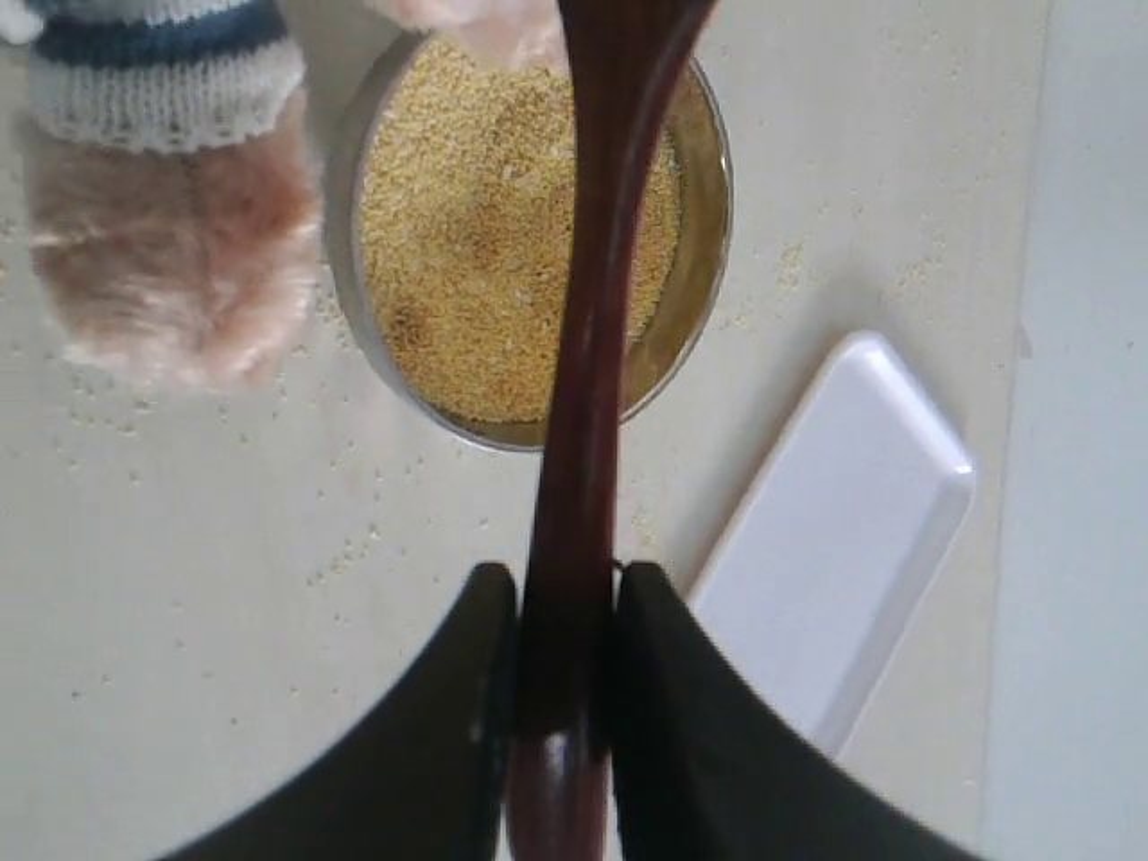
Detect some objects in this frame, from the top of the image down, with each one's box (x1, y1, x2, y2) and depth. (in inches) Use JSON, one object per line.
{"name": "metal bowl", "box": [326, 34, 732, 452], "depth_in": 11.2}
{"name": "white plastic tray", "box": [691, 332, 976, 757], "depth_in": 19.6}

